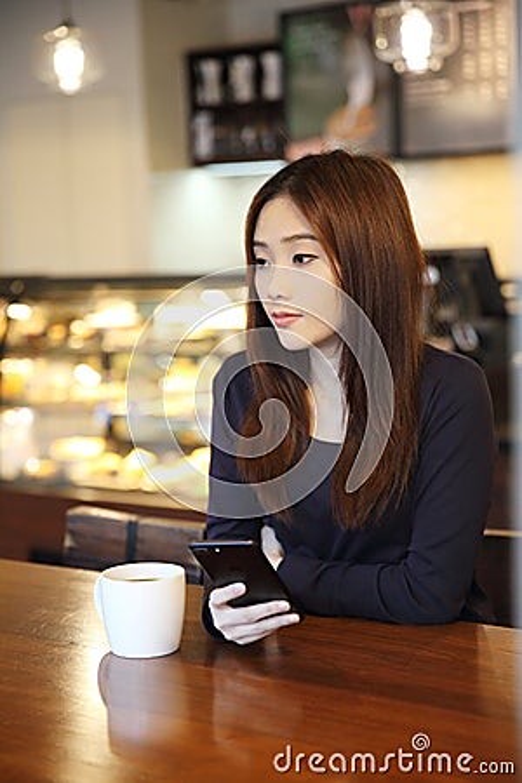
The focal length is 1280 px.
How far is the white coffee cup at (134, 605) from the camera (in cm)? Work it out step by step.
Endpoints: (140, 562), (140, 659)
Real span ≈ 11.5 cm
Span in the image = 659 - 562 = 97 px
Depth = focal length · real span / span in the image = 1280 · 11.5 / 97 = 151.8 cm
